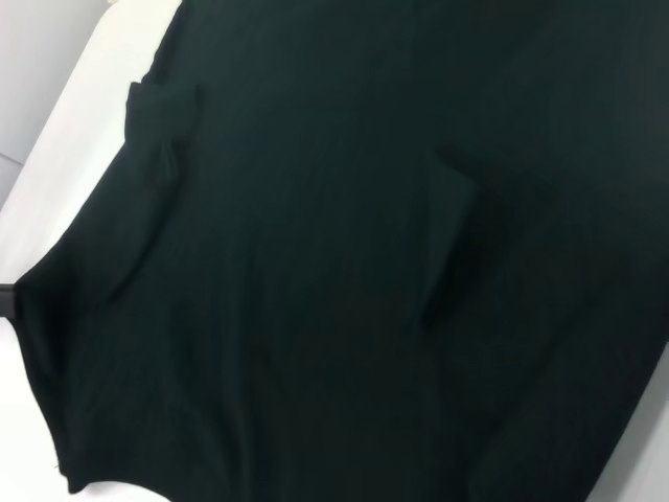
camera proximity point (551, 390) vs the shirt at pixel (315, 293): point (551, 390)
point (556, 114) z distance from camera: 26.9 cm
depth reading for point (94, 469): 40.2 cm
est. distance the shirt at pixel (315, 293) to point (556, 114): 14.3 cm
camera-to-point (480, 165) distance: 28.7 cm
